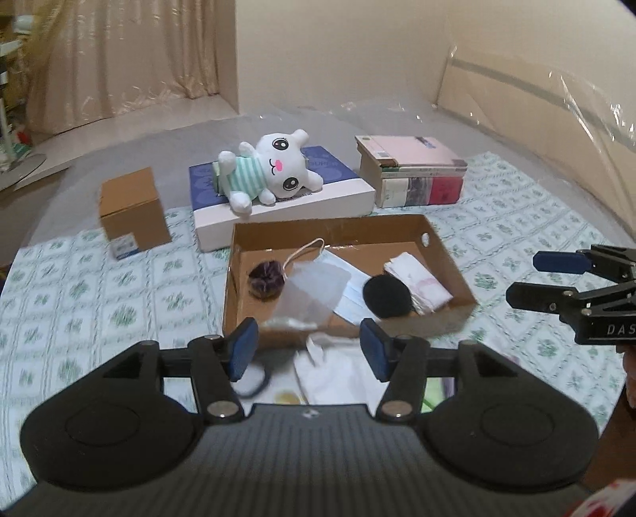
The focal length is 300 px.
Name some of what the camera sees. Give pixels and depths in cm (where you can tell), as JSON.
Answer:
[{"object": "folded white-and-pink cloth", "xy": [417, 284], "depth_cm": 43.7}, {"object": "dark hair tie", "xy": [254, 384]}, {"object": "purple scrunchie", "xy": [265, 283], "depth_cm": 42.7}, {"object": "open cardboard tray", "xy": [443, 260], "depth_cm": 44.7}, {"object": "small closed carton", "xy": [131, 211], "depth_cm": 45.4}, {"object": "white cloth", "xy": [338, 374], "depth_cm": 29.1}]

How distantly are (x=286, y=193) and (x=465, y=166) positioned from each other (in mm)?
435

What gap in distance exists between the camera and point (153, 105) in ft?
5.075

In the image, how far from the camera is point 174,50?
4.575ft

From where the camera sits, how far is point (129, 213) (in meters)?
0.453

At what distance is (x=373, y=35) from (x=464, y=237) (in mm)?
1215

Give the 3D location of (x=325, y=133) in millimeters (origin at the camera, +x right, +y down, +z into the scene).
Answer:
(54, -414, 988)

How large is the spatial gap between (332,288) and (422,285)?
0.457ft

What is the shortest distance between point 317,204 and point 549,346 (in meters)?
0.497

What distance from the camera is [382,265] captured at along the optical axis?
499mm

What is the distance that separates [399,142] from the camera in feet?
2.240

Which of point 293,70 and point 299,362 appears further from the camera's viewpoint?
point 293,70

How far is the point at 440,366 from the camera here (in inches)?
3.34

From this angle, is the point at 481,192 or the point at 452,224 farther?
the point at 481,192

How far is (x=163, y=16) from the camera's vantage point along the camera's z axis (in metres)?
1.221

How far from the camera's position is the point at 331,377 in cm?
28.9

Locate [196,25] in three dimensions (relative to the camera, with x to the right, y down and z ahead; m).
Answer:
(-0.681, -1.361, 1.301)

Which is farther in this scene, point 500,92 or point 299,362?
point 500,92
